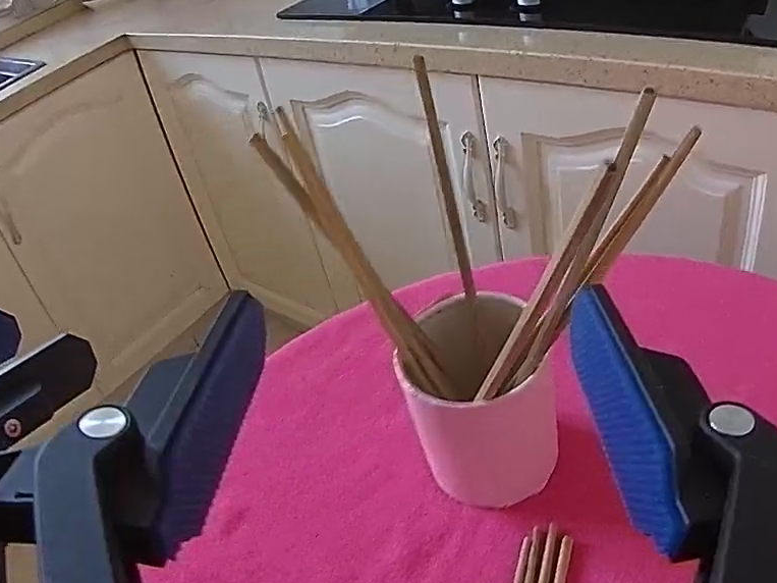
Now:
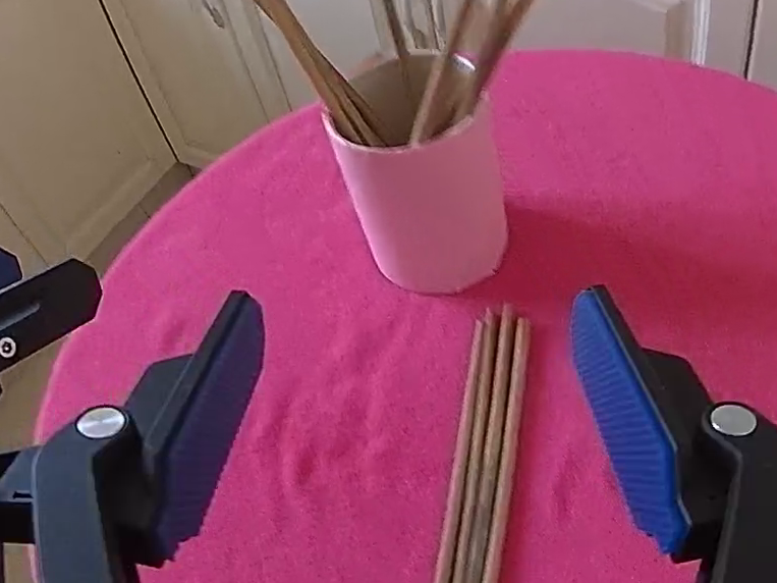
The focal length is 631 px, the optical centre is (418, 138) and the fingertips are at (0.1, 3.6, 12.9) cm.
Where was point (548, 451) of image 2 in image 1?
out of view
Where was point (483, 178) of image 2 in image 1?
[539, 404]
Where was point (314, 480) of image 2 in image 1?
out of view
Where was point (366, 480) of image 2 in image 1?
out of view
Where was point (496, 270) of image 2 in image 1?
[545, 487]
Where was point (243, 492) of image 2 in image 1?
out of view
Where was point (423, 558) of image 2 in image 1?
out of view
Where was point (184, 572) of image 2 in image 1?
out of view
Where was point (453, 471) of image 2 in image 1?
out of view
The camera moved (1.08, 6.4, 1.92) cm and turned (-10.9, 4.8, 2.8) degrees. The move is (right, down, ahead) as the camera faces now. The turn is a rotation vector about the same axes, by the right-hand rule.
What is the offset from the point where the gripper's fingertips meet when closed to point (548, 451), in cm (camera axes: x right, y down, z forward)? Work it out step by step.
In image 1: out of view, so can't triangulate
Depth by eye ~ 25.7 cm
Right of the camera ~ 5.9 cm
Down from the camera ~ 14.3 cm
Offset = (right, down, depth) - fingertips = (5.9, 14.3, 25.7) - (0.1, 3.6, 12.9) = (5.8, 10.7, 12.8) cm
Between the fingers? no
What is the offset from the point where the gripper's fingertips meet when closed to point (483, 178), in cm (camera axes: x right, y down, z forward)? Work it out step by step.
In image 1: (539, 404)
Lens distortion: too large to triangulate
Depth by eye ~ 30.4 cm
Right of the camera = (x - centre x) * depth / focal length = (483 - 418) * 30.4 / 631 = 3.1 cm
Down from the camera = (y - centre y) * depth / focal length = (178 - 138) * 30.4 / 631 = 1.9 cm
Offset = (right, down, depth) - fingertips = (3.1, 1.9, 30.4) - (0.1, 3.6, 12.9) = (3.0, -1.7, 17.5) cm
Between the fingers? no
